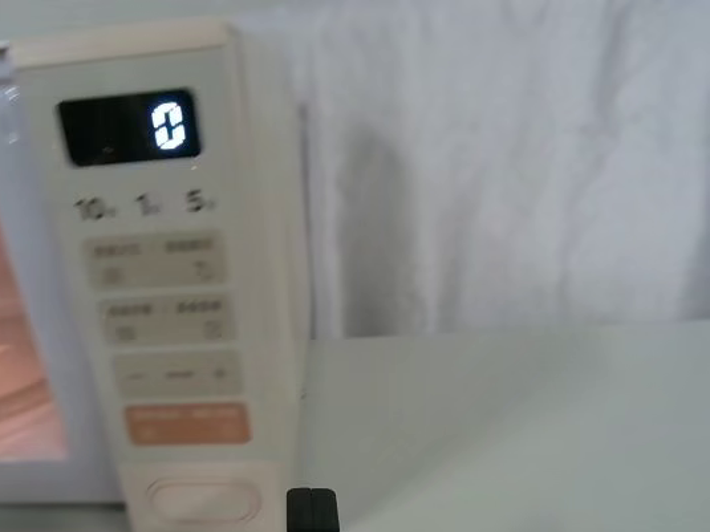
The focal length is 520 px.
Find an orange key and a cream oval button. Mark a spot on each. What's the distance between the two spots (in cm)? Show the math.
Orange key: pixel (189, 425), depth ≈ 24.4 cm
Cream oval button: pixel (203, 499), depth ≈ 26.3 cm
Offset across the image ≈ 4.1 cm
Depth offset = 26.3 - 24.4 = 1.9 cm
Total distance = √(offset across the image² + depth offset²) = √(4.1² + 1.9²) = 4.5 cm
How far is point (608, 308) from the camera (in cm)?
56.0
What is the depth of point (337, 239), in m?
0.559
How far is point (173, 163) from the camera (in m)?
0.196
